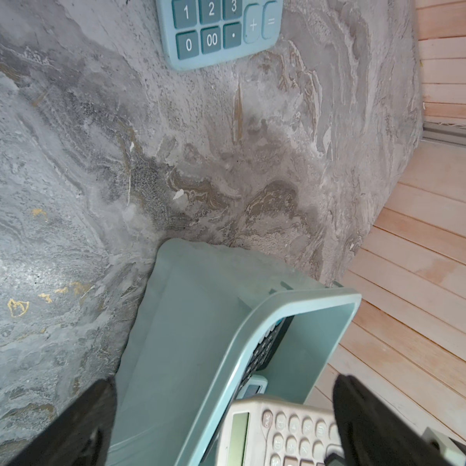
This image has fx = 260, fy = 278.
How far left or right of the fingertips is the blue calculator at <212, 31>?
9 mm to the left
What's the forward offset of the blue calculator at <212, 31> from the fingertips along the tool axis?
175 mm
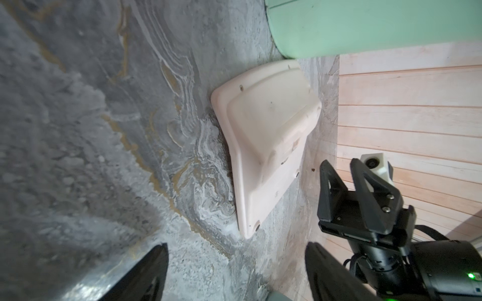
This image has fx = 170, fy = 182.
How far left or right of the fingertips is the light teal storage box at <315, 27>?
56 mm to the right
What's the forward offset of the light teal storage box at <315, 27> from the fingertips along the tool axis?
83 mm
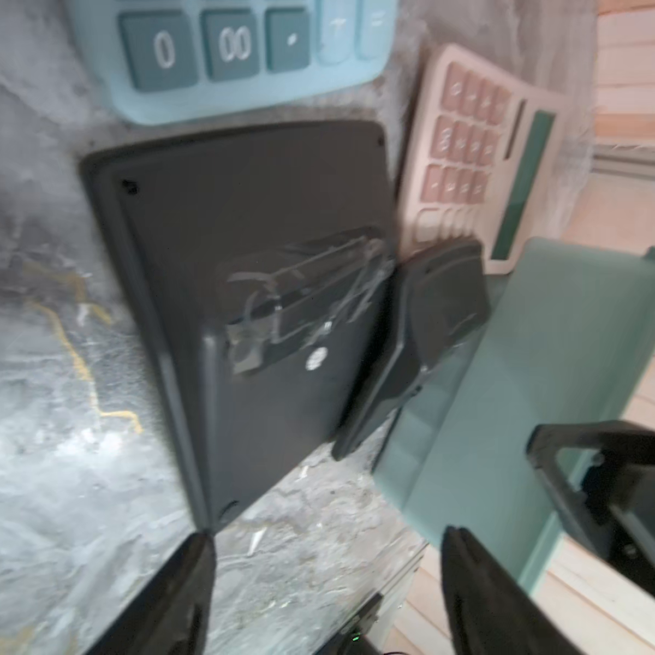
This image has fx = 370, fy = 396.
How far left or right of the fingertips is the blue calculator at <182, 60>?
37 mm to the left
What's the forward offset of the blue calculator at <182, 60> from the fingertips along the tool axis?
50 mm
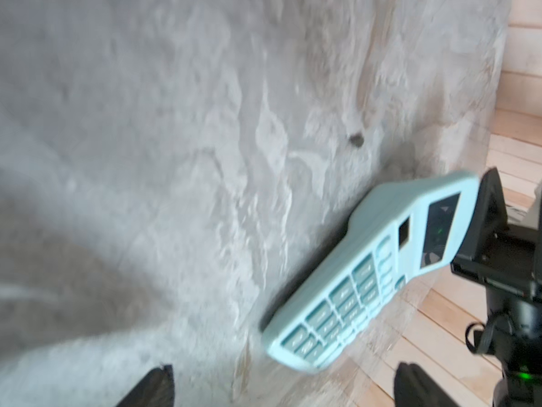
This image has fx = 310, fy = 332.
How far left or right of the fingertips is the light blue calculator at <409, 221>?
68 mm to the right
What's the forward offset of the light blue calculator at <409, 221> from the fingertips along the tool axis?
82 mm
